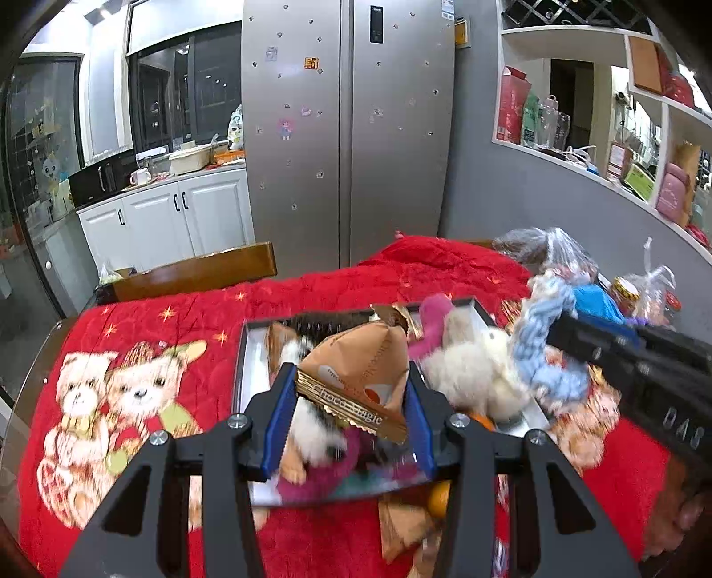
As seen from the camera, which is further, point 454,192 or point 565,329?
point 454,192

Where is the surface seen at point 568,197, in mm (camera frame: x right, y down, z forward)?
(659, -303, 586)

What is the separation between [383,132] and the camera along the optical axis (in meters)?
0.976

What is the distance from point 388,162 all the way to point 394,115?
8.30 inches

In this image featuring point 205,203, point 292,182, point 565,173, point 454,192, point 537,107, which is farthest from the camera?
point 205,203

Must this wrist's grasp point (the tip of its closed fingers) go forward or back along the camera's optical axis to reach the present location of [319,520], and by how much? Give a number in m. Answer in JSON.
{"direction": "forward", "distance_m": 0.043}

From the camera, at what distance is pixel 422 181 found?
1.142 meters

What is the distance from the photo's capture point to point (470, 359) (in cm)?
21.3

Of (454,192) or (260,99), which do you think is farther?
(454,192)

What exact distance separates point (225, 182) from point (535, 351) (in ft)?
5.250

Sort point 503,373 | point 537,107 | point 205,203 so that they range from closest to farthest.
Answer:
point 503,373 → point 537,107 → point 205,203

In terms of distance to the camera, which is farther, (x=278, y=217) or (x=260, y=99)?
(x=278, y=217)

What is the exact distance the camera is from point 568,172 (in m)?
0.555

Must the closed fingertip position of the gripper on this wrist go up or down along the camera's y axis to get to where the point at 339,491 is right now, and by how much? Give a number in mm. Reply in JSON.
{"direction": "down", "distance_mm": 111}

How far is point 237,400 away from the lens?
0.779ft

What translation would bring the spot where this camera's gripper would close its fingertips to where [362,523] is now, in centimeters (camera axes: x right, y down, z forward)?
(1.2, 15.6, 4.2)

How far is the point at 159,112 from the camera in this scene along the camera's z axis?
1269 millimetres

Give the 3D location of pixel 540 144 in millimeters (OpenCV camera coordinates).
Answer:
(658, -525, 657)

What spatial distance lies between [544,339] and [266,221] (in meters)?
1.185

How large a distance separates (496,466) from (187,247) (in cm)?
181.9

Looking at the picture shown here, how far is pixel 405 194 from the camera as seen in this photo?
46.01 inches

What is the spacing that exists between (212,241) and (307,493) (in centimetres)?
165.7

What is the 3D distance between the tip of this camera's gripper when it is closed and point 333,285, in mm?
311

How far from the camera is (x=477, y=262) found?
48.5cm

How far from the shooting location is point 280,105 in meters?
0.836

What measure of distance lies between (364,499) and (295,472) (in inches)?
3.15

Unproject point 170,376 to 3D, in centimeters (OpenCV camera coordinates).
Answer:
(-22.5, 9.9, 28.2)
